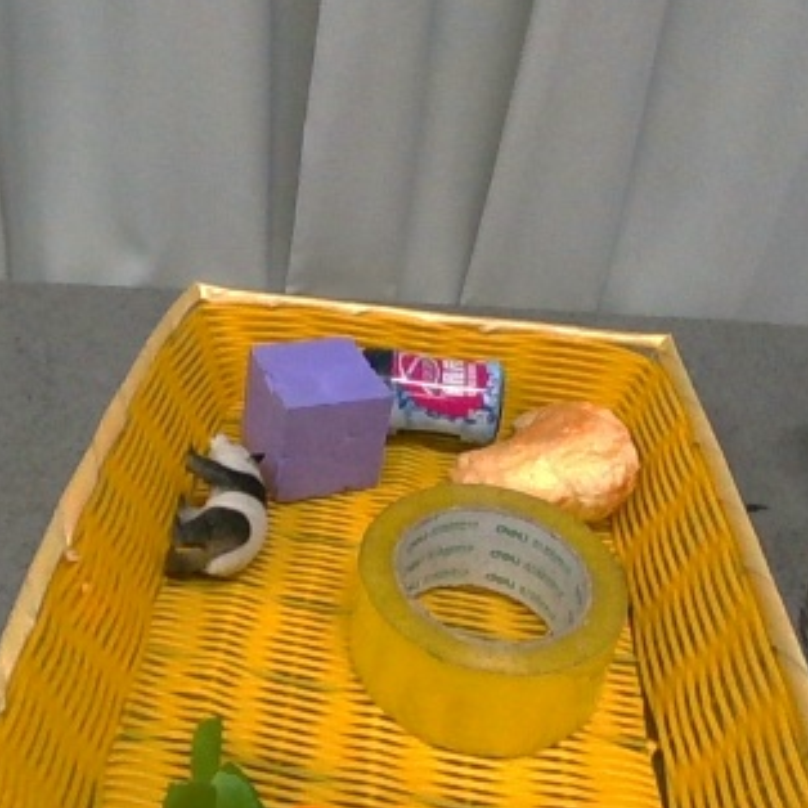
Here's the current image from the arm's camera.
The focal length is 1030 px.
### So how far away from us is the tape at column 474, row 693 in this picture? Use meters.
Its depth is about 0.387 m.

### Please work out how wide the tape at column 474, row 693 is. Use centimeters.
I'd put it at 10.2 cm.

